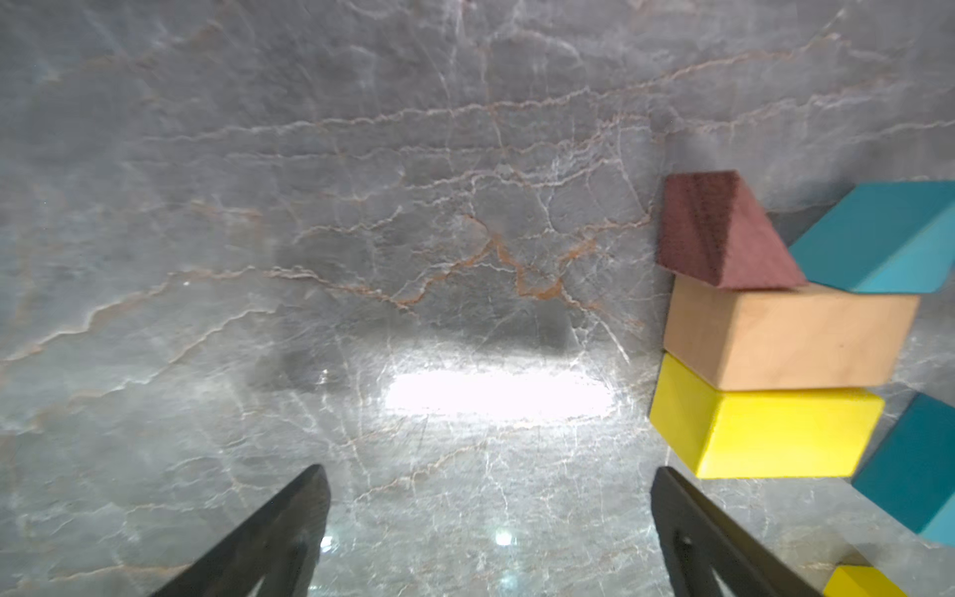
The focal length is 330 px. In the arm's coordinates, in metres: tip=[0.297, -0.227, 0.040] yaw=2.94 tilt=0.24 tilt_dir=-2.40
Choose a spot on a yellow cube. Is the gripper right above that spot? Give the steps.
Yellow cube: pixel (764, 434)
Spot straight below the gripper: (474, 415)
Offset right in the image ≈ 0.087 m
Offset up in the image ≈ 0.008 m, after correcting for the viewing angle (in raw pixels, the point is below the landing spot)
Image right, in the arm's axes = (cos(yaw), sin(yaw)) = (cos(2.94), sin(2.94)) = (-0.980, 0.200)
Image up, in the arm's axes = (-sin(yaw), cos(yaw)) = (-0.200, -0.980)
Move = offset right * image right + offset up * image up = 0.087 * (-0.980, 0.200) + 0.008 * (-0.200, -0.980) = (-0.087, 0.010) m
Goal = tip + move = (0.297, -0.227) + (-0.087, 0.010) = (0.210, -0.217) m
Distance to move = sqrt((-0.087)^2 + 0.010^2) = 0.088 m
Lined up (within 0.02 m)? 0.088 >= 0.02, so no
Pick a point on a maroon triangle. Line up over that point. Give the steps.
Maroon triangle: pixel (721, 243)
Spot straight below the gripper: (474, 415)
Offset right in the image ≈ 0.065 m
Offset up in the image ≈ 0.062 m
Image right, in the arm's axes = (cos(yaw), sin(yaw)) = (cos(2.94), sin(2.94)) = (-0.980, 0.200)
Image up, in the arm's axes = (-sin(yaw), cos(yaw)) = (-0.200, -0.980)
Move = offset right * image right + offset up * image up = 0.065 * (-0.980, 0.200) + 0.062 * (-0.200, -0.980) = (-0.076, -0.048) m
Goal = tip + move = (0.297, -0.227) + (-0.076, -0.048) = (0.221, -0.275) m
Distance to move = sqrt((-0.076)^2 + (-0.048)^2) = 0.090 m
Lined up before moving (within 0.02 m)? 0.090 >= 0.02, so no
